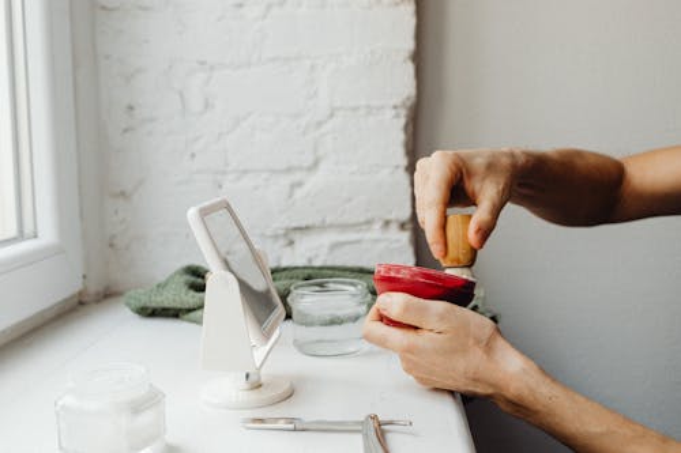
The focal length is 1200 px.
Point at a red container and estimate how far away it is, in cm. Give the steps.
Position in the image: (422, 284)
Opposite edges: (373, 279), (473, 290)
Size in the image = √((473 - 373)² + (290 - 279)²) = 101 px
True size ≈ 10.1 cm
Depth = focal length · true size / size in the image = 1200 · 10.1 / 101 = 120.0 cm
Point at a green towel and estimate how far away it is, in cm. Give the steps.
Position in the image: (194, 290)
Opposite edges: (123, 298), (491, 312)
Size in the image = √((491 - 123)² + (312 - 298)²) = 368 px
True size ≈ 46.9 cm
Depth = focal length · true size / size in the image = 1200 · 46.9 / 368 = 152.9 cm
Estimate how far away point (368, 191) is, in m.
1.710
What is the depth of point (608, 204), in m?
1.561
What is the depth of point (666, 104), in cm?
173.1
